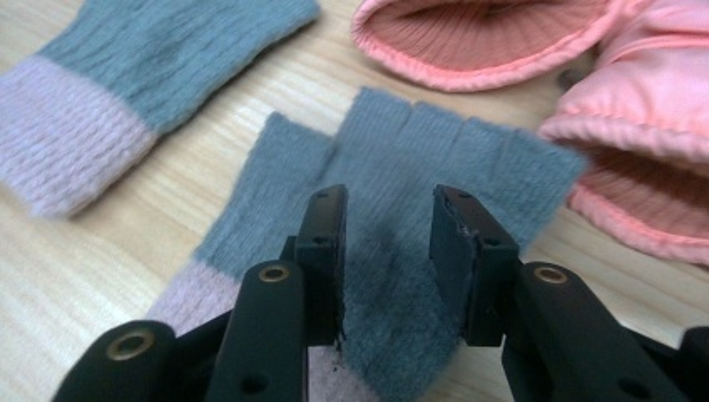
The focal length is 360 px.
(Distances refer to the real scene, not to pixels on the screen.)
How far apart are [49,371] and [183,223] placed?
0.065 metres

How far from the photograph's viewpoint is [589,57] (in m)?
0.163

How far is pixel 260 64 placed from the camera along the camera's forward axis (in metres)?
0.179

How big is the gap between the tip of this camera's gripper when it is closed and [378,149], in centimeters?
3.5

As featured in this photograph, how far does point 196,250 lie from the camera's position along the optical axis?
0.139 metres

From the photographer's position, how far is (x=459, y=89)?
157mm

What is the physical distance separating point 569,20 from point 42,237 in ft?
0.736

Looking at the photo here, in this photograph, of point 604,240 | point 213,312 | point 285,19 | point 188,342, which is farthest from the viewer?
point 285,19

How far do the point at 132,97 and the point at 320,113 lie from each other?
8.0 centimetres

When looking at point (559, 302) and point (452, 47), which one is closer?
point (559, 302)

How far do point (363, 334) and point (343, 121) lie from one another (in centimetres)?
8.6

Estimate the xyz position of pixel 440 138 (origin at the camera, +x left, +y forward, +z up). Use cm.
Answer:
(-3.2, 13.4, 2.3)

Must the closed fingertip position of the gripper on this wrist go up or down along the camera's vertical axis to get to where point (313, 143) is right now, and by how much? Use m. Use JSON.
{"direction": "up", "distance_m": 0.029}

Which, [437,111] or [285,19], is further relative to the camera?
[285,19]

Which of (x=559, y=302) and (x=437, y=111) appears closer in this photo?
(x=559, y=302)

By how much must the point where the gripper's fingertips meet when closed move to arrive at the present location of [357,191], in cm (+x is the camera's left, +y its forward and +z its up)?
(0.8, 1.4, 1.0)

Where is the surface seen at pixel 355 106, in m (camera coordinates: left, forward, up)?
(-0.001, 0.151, 0.039)

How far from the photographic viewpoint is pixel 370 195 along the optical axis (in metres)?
0.124

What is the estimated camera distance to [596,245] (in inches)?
5.25

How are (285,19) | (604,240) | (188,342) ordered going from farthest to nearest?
(285,19) > (604,240) > (188,342)

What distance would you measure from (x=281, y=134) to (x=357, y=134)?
0.030 m

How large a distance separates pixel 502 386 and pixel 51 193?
0.173m

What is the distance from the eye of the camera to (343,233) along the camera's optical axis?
3.45 inches

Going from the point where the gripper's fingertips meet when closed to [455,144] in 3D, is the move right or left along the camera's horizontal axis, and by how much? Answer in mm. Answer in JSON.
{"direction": "right", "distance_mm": 28}

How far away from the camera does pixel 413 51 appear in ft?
0.504

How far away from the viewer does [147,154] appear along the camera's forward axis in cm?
16.0

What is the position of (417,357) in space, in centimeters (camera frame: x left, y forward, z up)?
(-1.6, 9.3, -4.0)
